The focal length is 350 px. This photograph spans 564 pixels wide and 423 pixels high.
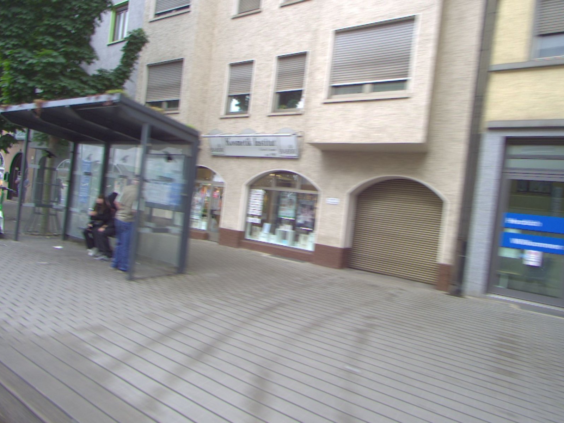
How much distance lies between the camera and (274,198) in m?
15.2

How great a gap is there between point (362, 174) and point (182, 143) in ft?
14.9

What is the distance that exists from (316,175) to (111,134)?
203 inches

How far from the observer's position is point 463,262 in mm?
7674

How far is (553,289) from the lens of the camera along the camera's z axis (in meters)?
8.06

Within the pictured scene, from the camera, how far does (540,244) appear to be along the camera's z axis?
6.89 meters

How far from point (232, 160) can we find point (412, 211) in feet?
19.4

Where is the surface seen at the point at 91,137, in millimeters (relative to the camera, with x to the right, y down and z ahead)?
(-4245, -1578, 8054)

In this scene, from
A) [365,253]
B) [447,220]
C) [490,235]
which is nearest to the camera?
[490,235]

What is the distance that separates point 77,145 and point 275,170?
5.21m

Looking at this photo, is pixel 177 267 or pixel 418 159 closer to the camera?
pixel 177 267

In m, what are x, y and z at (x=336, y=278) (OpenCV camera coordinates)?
(1.27, 1.49, 7.99)

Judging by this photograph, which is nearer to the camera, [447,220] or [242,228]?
[447,220]

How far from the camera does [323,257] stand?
947 centimetres

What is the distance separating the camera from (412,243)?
872 centimetres

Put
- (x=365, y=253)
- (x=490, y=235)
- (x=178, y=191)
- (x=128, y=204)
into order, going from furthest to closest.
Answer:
(x=365, y=253)
(x=490, y=235)
(x=178, y=191)
(x=128, y=204)

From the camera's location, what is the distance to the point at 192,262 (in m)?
8.12

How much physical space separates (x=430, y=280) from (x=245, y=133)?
6719 mm

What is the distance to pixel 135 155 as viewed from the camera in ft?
47.9

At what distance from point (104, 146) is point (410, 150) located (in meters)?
7.09

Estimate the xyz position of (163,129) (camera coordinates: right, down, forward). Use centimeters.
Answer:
(-203, -136, 616)

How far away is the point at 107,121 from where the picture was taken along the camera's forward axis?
22.1 feet

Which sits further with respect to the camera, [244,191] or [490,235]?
[244,191]
